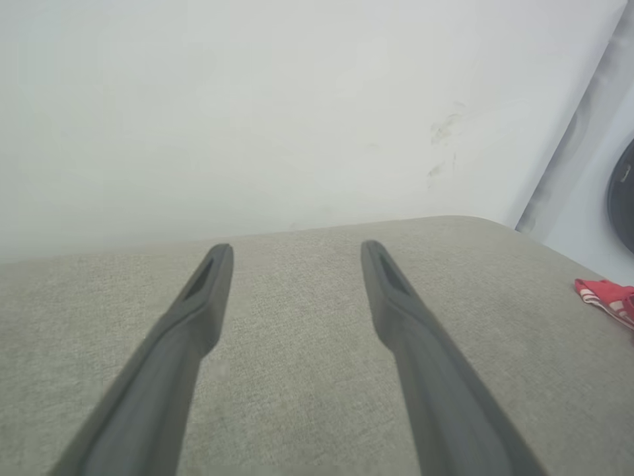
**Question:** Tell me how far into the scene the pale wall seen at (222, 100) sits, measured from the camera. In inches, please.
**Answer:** 17.5 in

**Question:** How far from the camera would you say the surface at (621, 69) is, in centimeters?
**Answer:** 73.4 cm

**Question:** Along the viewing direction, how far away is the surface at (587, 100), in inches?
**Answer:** 32.4 in

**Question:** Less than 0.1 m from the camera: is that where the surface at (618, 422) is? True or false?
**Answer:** false

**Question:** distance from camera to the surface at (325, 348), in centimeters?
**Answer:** 23.3 cm

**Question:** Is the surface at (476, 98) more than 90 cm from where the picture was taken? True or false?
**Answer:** false

